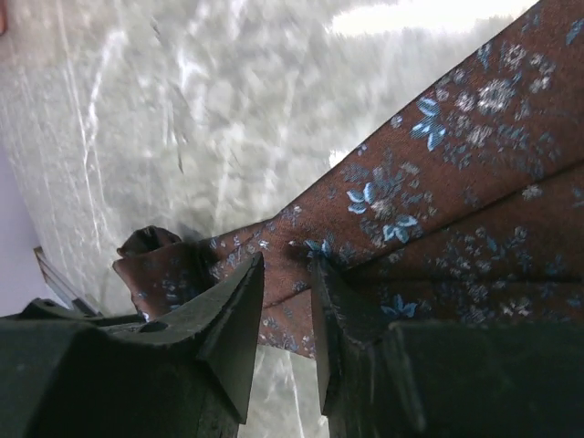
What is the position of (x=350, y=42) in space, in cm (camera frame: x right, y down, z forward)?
(1.6, -5.5, 11.2)

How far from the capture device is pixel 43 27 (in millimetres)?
274

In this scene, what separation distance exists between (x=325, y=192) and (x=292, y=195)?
2.6cm

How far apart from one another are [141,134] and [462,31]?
0.195 metres

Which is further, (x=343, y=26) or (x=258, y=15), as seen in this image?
(x=258, y=15)

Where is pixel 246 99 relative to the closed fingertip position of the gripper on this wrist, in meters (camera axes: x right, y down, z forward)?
(-0.017, -0.069, 0.003)

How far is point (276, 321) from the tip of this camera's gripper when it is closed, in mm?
42

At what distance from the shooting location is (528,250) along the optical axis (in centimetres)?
9.3

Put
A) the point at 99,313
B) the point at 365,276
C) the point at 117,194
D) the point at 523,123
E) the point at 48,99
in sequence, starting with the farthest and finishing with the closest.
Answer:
the point at 99,313 → the point at 48,99 → the point at 117,194 → the point at 365,276 → the point at 523,123

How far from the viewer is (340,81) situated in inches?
4.70

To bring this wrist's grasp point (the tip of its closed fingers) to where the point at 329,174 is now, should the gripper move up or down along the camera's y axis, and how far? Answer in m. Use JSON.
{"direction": "up", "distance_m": 0.034}

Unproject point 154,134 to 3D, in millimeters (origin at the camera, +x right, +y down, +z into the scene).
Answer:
(-87, -50, 214)

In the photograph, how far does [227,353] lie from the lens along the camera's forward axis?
0.082 m

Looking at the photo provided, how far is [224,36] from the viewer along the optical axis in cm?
14.8

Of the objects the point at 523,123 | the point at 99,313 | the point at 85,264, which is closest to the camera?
the point at 523,123

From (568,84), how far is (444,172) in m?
0.033

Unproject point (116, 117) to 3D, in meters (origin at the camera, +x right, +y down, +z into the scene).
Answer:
(-0.124, -0.068, 0.241)

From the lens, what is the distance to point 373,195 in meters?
0.117

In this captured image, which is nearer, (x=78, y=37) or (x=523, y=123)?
(x=523, y=123)

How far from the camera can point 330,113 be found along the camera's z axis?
0.414ft

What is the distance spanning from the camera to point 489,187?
9.3 cm

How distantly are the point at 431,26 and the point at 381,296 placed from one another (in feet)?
0.279

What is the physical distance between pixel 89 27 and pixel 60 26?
4.9 centimetres

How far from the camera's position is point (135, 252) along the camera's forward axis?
0.203 m

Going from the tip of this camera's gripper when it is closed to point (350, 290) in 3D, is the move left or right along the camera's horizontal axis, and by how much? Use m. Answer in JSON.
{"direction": "right", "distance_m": 0.020}

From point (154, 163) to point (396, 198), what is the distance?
0.170 meters

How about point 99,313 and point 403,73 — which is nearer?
point 403,73
